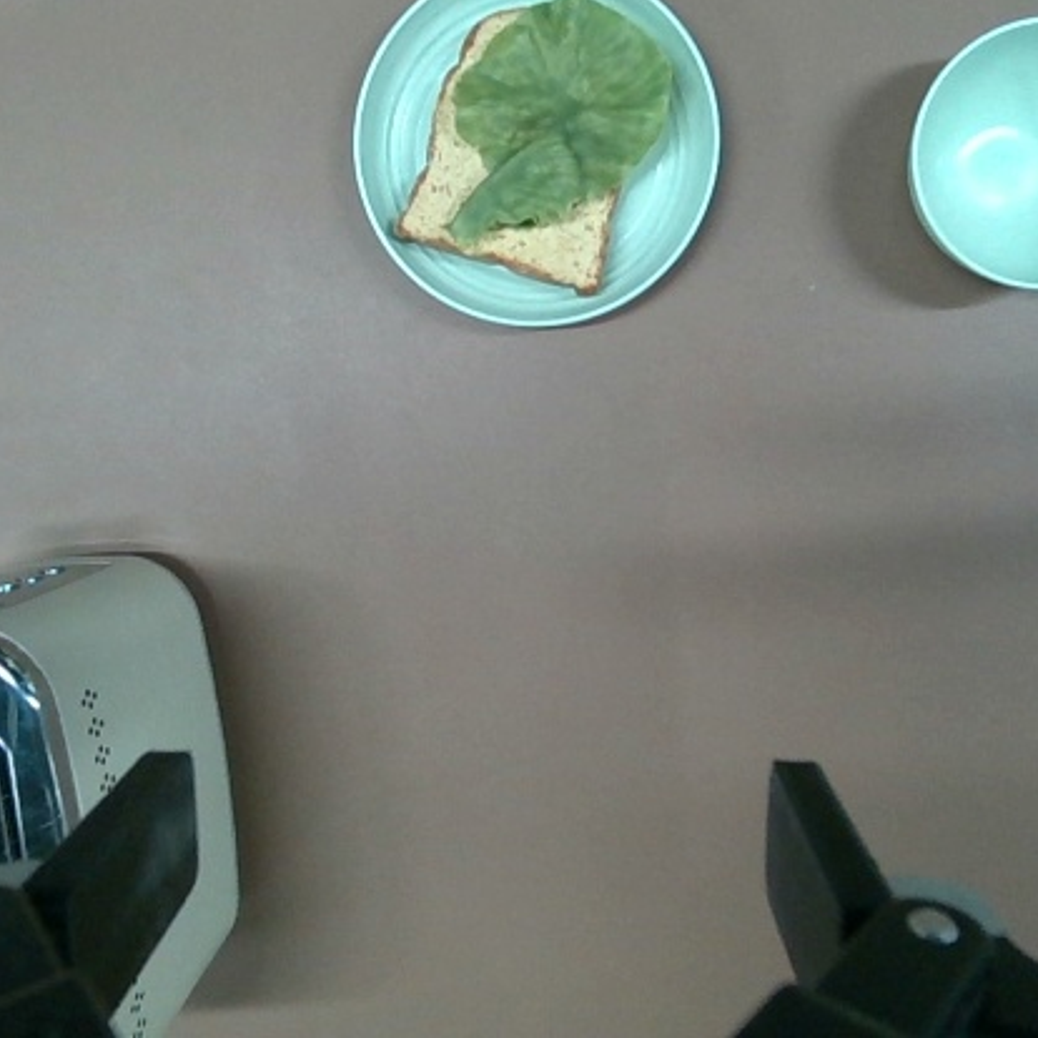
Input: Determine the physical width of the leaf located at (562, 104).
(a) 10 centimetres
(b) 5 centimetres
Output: (a) 10 centimetres
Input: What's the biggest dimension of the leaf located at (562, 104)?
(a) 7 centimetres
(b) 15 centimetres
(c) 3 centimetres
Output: (b) 15 centimetres
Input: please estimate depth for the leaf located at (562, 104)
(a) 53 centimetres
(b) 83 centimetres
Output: (a) 53 centimetres
